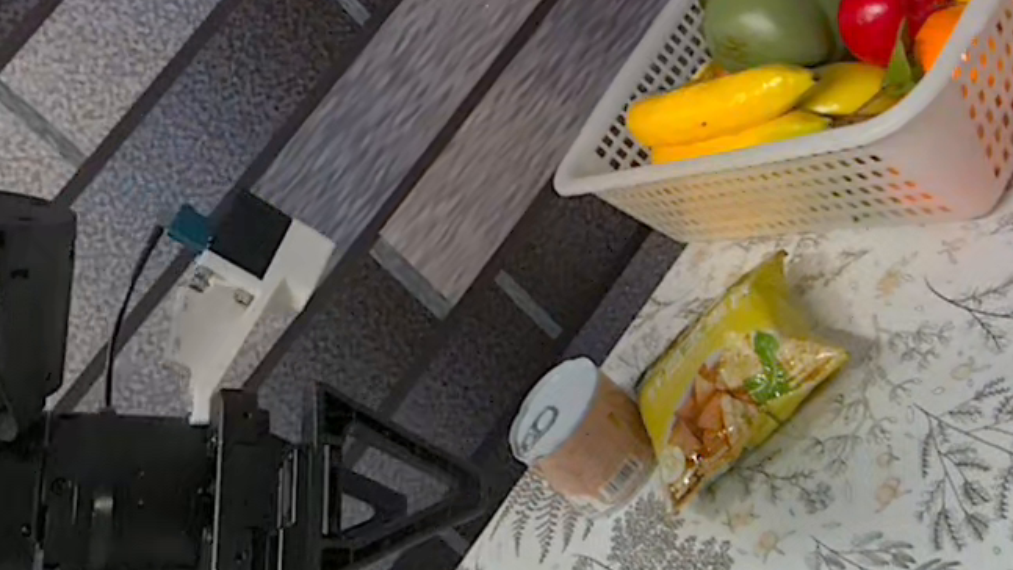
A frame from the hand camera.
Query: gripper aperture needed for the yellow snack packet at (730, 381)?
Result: 79 millimetres.
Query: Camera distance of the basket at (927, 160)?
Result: 544 millimetres.
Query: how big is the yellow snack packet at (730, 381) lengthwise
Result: 111 millimetres.
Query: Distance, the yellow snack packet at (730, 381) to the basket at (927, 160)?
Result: 151 millimetres.
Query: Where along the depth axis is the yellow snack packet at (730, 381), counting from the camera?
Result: 596 millimetres.
